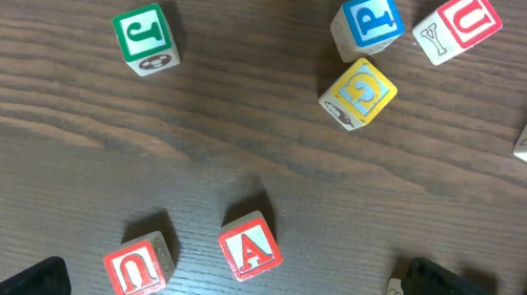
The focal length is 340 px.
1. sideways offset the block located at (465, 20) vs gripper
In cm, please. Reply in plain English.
In the left-right direction, the block located at (465, 20) is displaced from the claw by 13.8 cm to the right.
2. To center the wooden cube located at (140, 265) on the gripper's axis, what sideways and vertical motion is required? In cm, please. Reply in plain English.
The alignment correction needed for the wooden cube located at (140, 265) in the gripper's frame is 5.3 cm to the left and 7.2 cm down.
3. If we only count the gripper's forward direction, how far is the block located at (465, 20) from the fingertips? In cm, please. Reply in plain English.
Along the gripper's pointing direction, the block located at (465, 20) lies ahead of the fingertips by 14.6 cm.
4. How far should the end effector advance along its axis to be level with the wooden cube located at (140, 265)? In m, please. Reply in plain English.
Along the tool axis, the wooden cube located at (140, 265) sits beyond the tool tip by 0.080 m.
